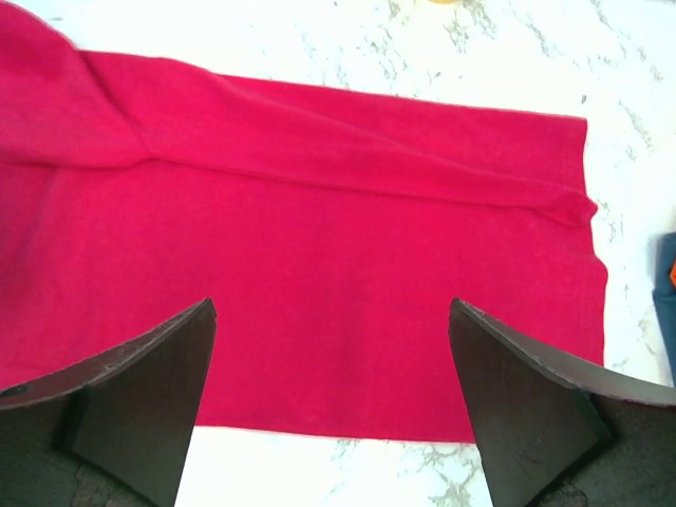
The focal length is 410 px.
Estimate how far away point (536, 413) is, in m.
0.09
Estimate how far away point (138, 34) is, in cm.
44.3
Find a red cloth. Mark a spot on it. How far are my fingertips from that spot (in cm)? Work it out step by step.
Where the fingertips would meet: at (330, 312), depth ≈ 14.9 cm
Red cloth: at (332, 216), depth ≈ 38.9 cm
Ahead = object depth - fingertip depth = 38.9 - 14.9 = 24.0 cm
Right of the fingertips ≈ -0.2 cm
Down from the fingertips ≈ -5.7 cm
Straight-line distance = √(ahead² + right² + down²) = √(24.0² + (-0.2)² + (-5.7)²) = 24.7 cm
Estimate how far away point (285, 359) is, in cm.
34.4
